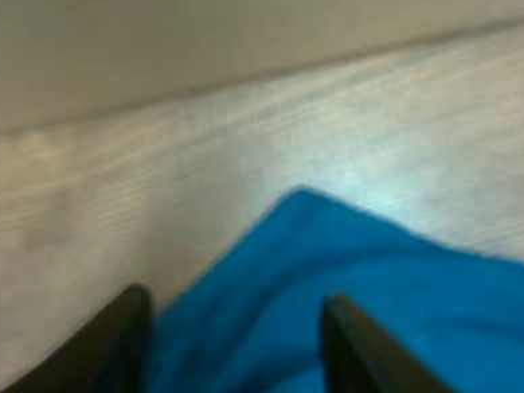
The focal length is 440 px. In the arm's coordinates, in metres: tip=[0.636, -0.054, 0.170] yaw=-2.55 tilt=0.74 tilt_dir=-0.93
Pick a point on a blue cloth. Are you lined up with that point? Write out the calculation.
Blue cloth: pixel (511, 330)
Going straight down, the gripper lands at: (250, 287)
Gap right in the picture ≈ 0.151 m
Gap up in the picture ≈ -0.023 m
Picture right, in the arm's axes = (cos(yaw), sin(yaw)) = (cos(-2.55), sin(-2.55)) = (-0.830, -0.558)
Picture up, in the arm's axes = (-sin(yaw), cos(yaw)) = (0.558, -0.830)
Move = gap right × picture right + gap up × picture up = 0.151 × (-0.830, -0.558) + (-0.023) × (0.558, -0.830) = (-0.138, -0.065) m
Target = tip + move = (0.636, -0.054) + (-0.138, -0.065) = (0.498, -0.119) m
Length of the move = √((-0.138)² + (-0.065)²) = 0.153 m
Lined up (within 0.02 m)? 0.153 ≥ 0.02, so no
